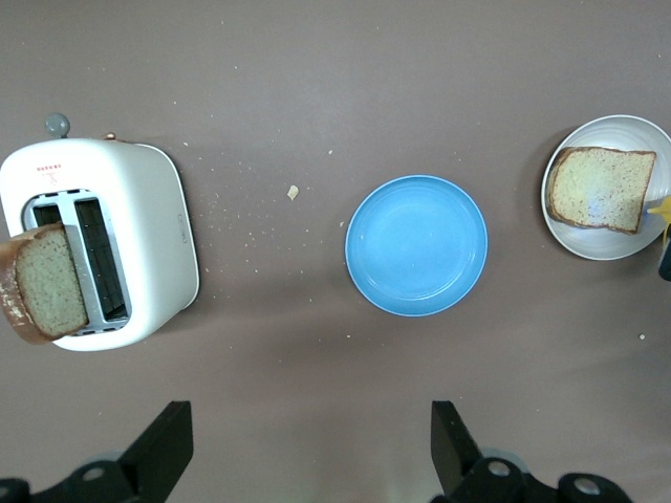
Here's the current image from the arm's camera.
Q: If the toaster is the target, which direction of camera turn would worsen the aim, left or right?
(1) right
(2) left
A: (1)
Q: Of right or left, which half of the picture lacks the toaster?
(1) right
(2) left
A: (1)
